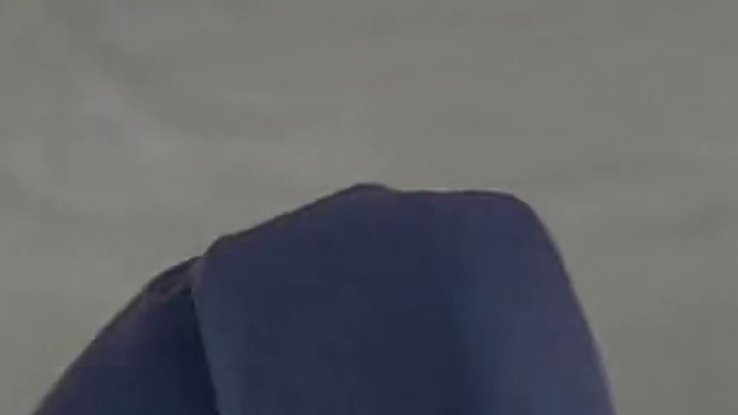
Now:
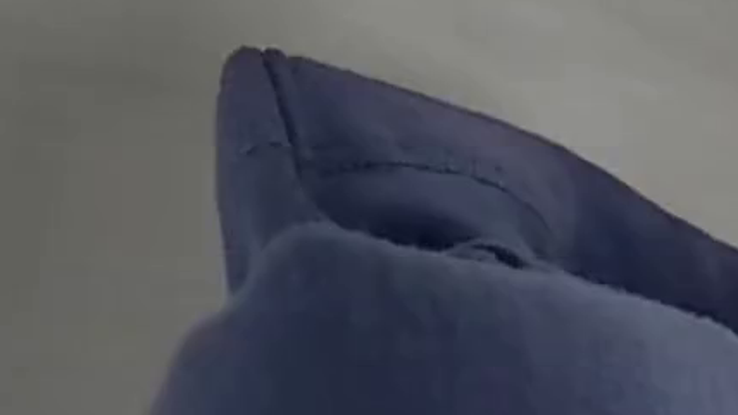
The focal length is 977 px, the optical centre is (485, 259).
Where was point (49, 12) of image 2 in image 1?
out of view
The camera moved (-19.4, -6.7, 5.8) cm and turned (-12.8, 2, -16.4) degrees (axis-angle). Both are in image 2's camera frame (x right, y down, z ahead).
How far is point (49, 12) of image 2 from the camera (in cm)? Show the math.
Match in image 1: out of view, so can't triangulate
Depth by eye ~ 15.8 cm
